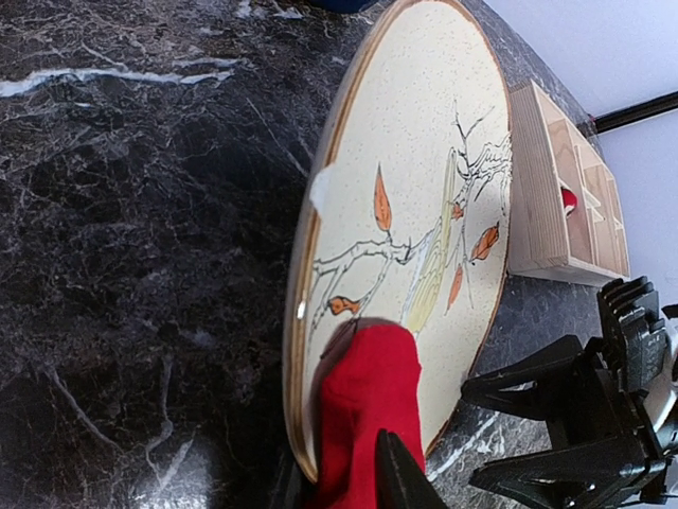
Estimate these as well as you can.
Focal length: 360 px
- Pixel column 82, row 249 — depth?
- About 0.109 meters.
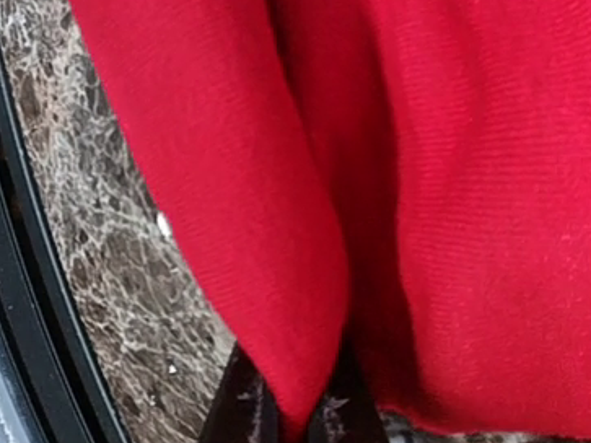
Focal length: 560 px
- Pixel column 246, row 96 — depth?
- About 0.068 meters.
